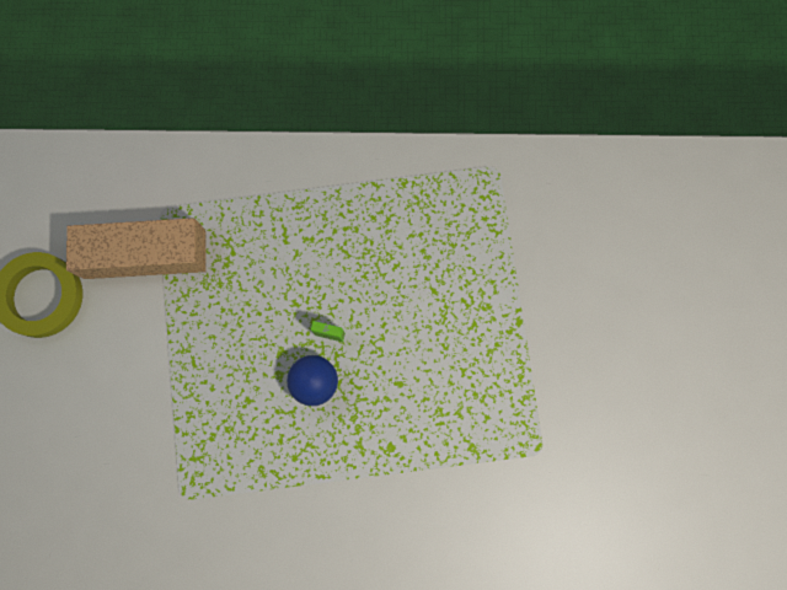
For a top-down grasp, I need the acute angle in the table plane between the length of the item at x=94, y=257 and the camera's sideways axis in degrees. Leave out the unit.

3

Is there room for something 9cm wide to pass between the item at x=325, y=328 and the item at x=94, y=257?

yes

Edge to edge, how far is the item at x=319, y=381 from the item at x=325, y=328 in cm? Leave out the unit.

3

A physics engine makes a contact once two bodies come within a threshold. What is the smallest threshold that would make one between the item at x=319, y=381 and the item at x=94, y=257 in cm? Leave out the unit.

18

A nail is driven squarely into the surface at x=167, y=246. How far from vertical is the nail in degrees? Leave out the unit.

0

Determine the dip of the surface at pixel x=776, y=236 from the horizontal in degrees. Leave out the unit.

0

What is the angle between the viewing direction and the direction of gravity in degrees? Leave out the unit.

10

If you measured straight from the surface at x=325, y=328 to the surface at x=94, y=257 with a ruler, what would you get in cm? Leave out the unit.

32

